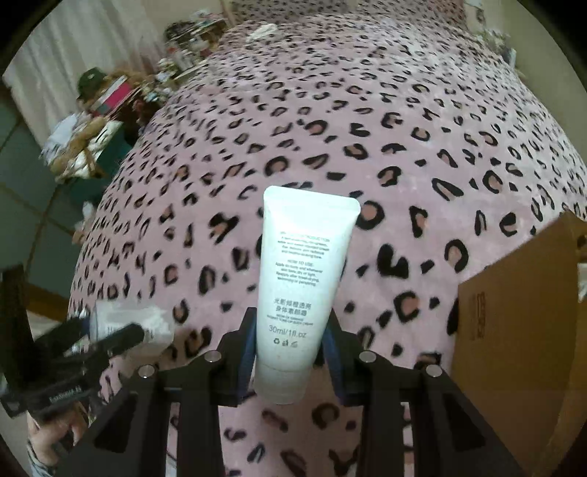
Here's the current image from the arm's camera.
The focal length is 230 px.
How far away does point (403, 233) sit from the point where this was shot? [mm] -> 227 millimetres
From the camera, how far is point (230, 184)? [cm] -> 32.7 centimetres
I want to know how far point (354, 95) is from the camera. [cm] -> 34.1 centimetres
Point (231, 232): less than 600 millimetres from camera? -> Yep
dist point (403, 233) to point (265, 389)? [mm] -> 207 millimetres
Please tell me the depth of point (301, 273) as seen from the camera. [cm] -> 9.5 centimetres
